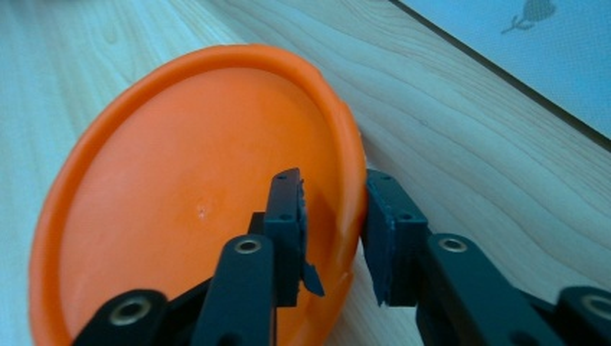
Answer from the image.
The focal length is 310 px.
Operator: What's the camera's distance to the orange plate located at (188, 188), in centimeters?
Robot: The orange plate located at (188, 188) sits about 13.7 centimeters away.
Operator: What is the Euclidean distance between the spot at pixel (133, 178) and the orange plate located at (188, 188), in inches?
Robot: Around 1.3 inches, point to point.
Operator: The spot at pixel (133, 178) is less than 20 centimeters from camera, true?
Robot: yes
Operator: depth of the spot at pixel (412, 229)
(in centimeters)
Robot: It's 7.0 centimeters away.
